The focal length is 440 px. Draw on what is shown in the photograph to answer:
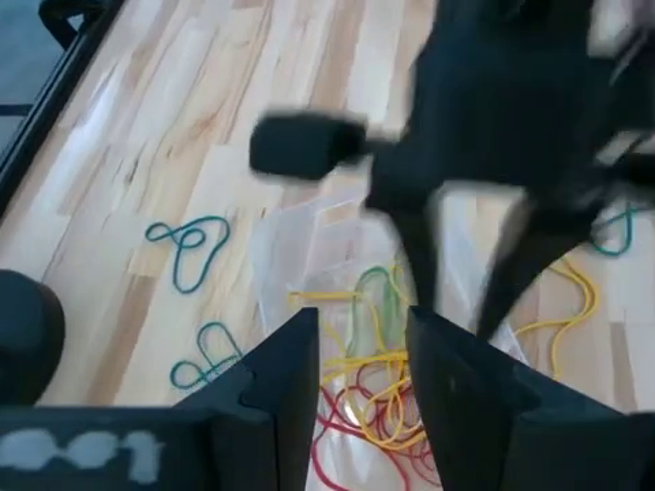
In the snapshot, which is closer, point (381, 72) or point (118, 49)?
point (381, 72)

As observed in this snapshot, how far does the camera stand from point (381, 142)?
180mm

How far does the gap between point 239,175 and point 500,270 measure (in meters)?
0.303

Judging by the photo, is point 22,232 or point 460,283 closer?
point 460,283

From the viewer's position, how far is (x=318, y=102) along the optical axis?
44.7 centimetres

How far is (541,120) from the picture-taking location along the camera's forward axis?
0.112 m

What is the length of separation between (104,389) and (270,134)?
289 mm

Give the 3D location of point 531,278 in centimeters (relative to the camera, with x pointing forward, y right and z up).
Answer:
(17.4, 8.0, -1.3)

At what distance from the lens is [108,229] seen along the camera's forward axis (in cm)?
43.1

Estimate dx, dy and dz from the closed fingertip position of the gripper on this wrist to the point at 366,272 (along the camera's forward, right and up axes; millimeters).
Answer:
(241, 21, -1)

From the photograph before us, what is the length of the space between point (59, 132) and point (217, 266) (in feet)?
0.987

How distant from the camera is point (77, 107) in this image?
53.6cm

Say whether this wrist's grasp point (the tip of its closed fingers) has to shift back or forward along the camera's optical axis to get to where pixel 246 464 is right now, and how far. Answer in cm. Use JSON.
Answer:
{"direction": "back", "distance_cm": 6.7}

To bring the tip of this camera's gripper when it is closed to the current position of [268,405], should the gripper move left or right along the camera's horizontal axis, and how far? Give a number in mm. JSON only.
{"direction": "left", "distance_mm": 18}

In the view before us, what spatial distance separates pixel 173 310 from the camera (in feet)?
1.226

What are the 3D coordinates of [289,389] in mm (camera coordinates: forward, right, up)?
(66, -6, -22)

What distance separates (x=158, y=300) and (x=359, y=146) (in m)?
0.266

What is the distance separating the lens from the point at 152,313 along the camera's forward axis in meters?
0.377

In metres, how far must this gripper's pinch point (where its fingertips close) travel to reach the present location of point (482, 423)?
0.045

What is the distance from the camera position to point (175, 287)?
1.259ft

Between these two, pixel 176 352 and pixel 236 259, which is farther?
pixel 236 259

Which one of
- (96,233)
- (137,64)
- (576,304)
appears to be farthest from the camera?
(137,64)

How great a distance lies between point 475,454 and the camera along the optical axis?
6.9cm

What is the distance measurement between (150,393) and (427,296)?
0.256 m

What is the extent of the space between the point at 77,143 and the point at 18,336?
23.8 centimetres

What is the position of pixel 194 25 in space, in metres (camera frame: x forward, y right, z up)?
(0.560, -0.169, 0.280)

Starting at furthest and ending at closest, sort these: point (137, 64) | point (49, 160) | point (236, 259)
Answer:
point (137, 64) > point (49, 160) > point (236, 259)
